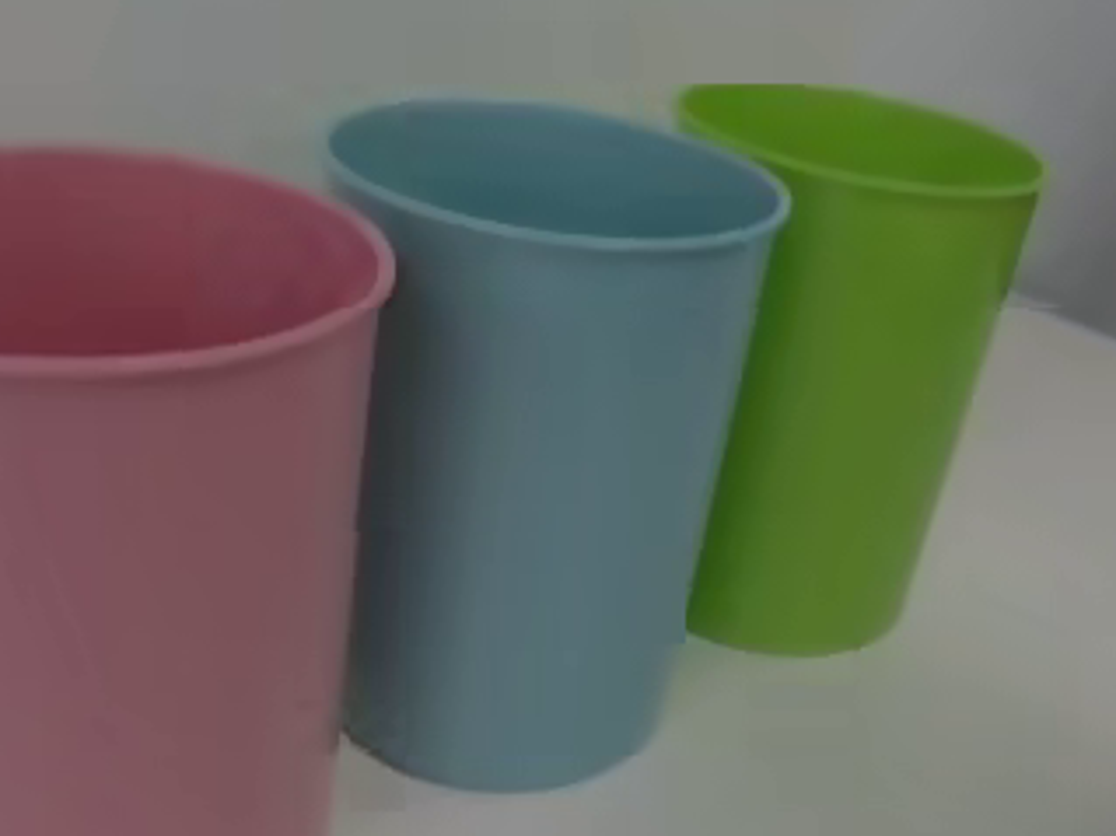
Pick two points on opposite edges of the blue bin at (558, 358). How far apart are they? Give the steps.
Real size ≈ 26.5 cm
Opposite edges: (558, 110), (558, 785)
Size in the image = 785 − 110 = 675 px
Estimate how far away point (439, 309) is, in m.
0.430
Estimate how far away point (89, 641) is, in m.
0.333
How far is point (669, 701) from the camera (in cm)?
59.4
